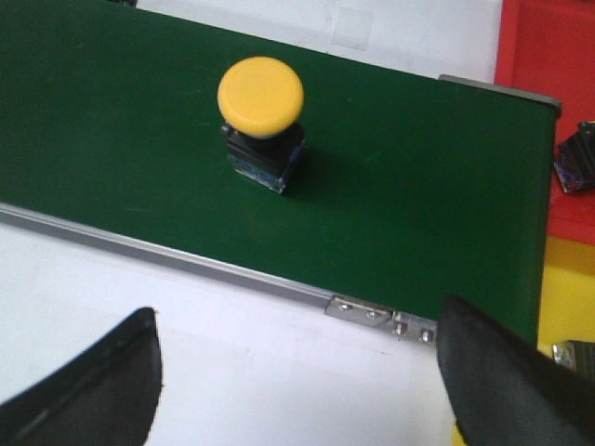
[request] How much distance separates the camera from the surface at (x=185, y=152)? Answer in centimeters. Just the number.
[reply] 27.5
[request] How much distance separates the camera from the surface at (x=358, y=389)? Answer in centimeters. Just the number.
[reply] 30.3
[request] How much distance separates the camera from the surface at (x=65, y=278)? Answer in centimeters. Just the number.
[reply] 32.2
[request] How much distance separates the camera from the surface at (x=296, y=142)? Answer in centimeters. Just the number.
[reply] 23.8
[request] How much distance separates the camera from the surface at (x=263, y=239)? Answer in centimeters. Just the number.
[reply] 26.0
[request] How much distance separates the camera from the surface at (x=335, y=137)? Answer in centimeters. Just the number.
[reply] 28.1
